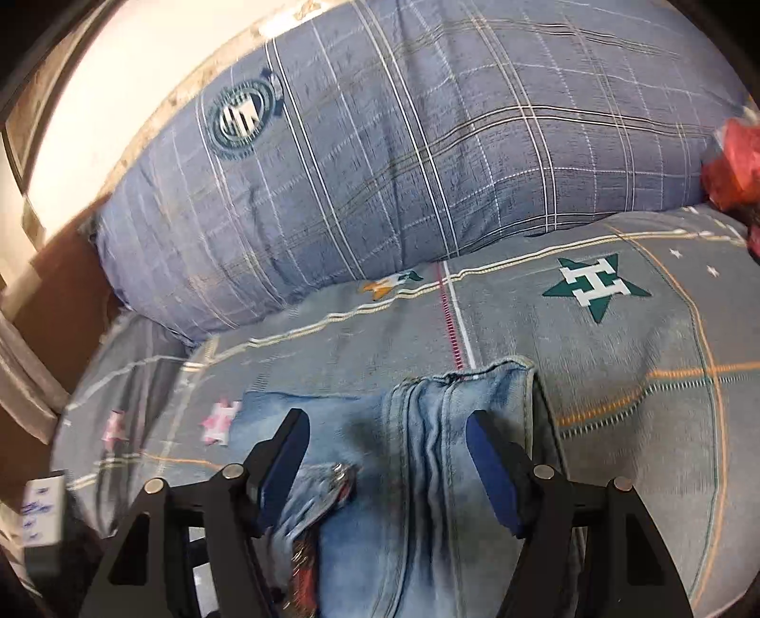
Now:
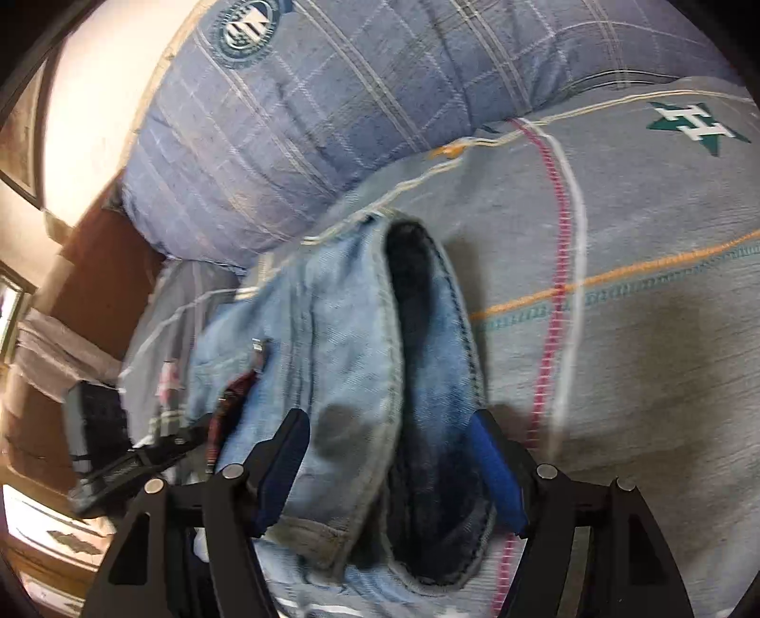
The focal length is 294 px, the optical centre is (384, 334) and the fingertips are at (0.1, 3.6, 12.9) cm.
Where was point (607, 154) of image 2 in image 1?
[499, 323]
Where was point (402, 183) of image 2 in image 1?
[333, 314]
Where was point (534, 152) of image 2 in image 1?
[440, 314]
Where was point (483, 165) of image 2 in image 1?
[397, 317]
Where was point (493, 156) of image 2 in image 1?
[408, 308]
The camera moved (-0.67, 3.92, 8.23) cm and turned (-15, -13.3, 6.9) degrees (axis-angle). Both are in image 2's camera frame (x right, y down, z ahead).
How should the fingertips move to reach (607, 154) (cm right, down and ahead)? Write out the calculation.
Same point in image 1: (499, 323)
Lens distortion: too large to triangulate
Depth by eye ≈ 13.0 cm
Right of the camera ≈ 15.5 cm
Down from the camera ≈ -12.5 cm
From the fingertips = (right, down, depth) − fingertips = (15.5, -12.5, 13.0) − (0.1, 3.6, 12.9) = (15.4, -16.1, 0.1) cm
Would closing now pinch that exact spot? no
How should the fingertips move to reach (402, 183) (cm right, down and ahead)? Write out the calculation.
Same point in image 1: (333, 314)
Lens distortion: too large to triangulate
Depth by eye ≈ 28.9 cm
Right of the camera ≈ 1.9 cm
Down from the camera ≈ -16.3 cm
From the fingertips = (right, down, depth) − fingertips = (1.9, -16.3, 28.9) − (0.1, 3.6, 12.9) = (1.8, -19.9, 16.0) cm
Would closing now pinch that exact spot? no
